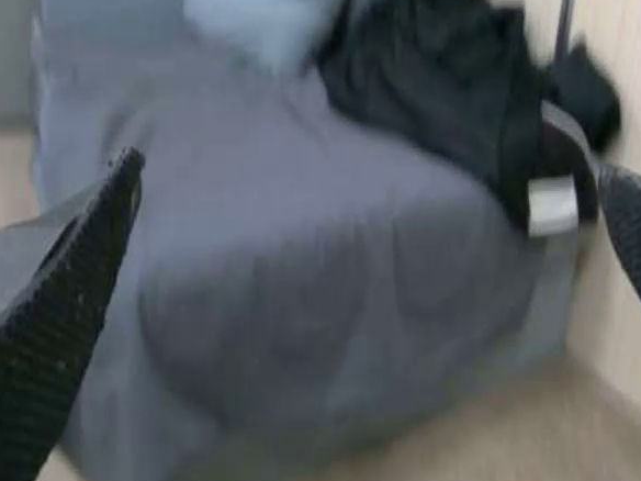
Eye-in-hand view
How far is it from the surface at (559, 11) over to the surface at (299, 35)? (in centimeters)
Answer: 50.3 cm
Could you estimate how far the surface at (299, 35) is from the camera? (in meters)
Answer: 1.098 m
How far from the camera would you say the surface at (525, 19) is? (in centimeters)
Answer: 91.5 cm
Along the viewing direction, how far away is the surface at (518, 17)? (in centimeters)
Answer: 89.0 cm
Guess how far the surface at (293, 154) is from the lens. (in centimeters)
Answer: 73.6 cm
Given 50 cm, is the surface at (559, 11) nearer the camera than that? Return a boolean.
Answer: false
